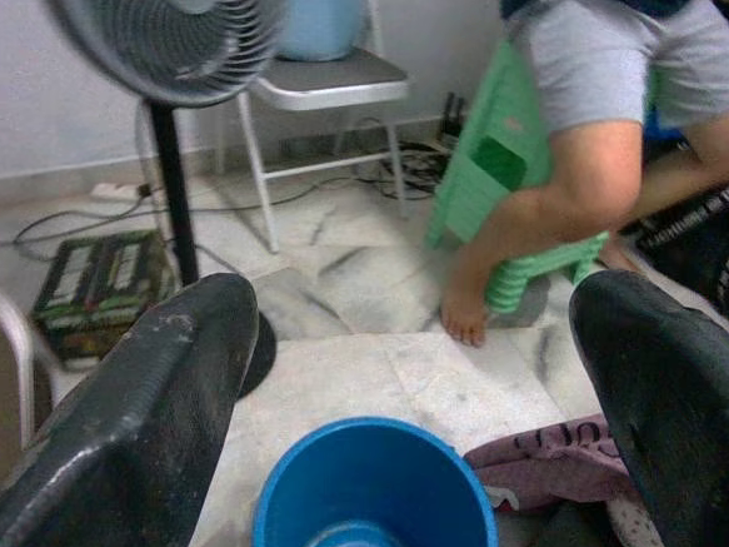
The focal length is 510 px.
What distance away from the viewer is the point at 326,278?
1.196 meters

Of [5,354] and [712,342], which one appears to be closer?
[712,342]

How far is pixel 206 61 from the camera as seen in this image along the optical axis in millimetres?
583

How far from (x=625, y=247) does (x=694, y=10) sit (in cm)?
69.9

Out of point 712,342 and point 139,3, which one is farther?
point 139,3

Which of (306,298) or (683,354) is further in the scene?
(306,298)

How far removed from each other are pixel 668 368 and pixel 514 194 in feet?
2.857

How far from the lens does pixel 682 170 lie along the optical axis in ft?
3.537

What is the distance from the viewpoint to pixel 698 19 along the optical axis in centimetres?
88.3

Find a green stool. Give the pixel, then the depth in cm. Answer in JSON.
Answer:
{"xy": [503, 183], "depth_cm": 110.0}

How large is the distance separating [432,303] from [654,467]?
1.113 meters

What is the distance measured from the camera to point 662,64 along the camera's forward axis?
93.8 centimetres

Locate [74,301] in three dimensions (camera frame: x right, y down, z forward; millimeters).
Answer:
(-495, 47, 878)

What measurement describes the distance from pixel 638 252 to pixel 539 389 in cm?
65.0

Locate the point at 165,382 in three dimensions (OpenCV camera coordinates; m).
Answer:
(-0.025, 0.013, 0.063)

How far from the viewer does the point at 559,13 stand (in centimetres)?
80.9

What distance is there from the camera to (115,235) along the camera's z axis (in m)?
1.009

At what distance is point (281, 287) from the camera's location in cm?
115.7

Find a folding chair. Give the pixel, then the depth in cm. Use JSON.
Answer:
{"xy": [330, 89], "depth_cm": 107.5}
